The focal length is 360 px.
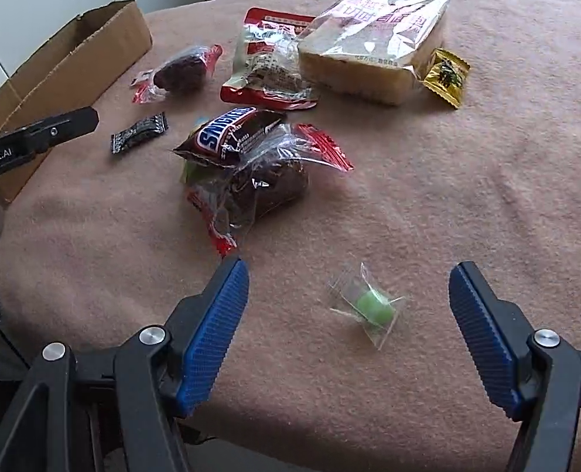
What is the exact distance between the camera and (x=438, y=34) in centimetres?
20.8

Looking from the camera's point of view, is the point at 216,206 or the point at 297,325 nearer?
the point at 297,325

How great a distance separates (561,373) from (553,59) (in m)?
0.253

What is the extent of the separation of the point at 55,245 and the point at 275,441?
20.2 centimetres

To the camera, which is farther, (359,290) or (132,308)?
(132,308)

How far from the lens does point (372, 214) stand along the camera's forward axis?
0.173 meters

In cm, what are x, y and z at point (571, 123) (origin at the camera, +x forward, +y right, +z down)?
(16.2, 17.0, -6.2)

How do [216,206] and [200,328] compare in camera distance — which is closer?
[200,328]

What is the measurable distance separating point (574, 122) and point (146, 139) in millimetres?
303

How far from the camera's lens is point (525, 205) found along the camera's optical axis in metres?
0.149

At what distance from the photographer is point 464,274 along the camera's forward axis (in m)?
0.096

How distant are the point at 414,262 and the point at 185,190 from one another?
0.465 feet

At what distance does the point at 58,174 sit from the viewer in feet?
0.899

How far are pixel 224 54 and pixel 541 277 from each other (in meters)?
0.306

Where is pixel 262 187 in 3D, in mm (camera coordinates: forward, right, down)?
(171, -14, -23)

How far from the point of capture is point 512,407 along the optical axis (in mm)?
58

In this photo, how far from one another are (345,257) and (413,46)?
131mm

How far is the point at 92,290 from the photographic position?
0.197m

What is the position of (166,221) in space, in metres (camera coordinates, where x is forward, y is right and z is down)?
(0.208, -0.074, -0.006)

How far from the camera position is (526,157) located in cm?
16.1

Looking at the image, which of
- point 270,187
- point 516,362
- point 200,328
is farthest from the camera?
point 270,187

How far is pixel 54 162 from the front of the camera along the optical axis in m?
0.288

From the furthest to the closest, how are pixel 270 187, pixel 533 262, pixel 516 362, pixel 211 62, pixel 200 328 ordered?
pixel 211 62 → pixel 270 187 → pixel 533 262 → pixel 200 328 → pixel 516 362
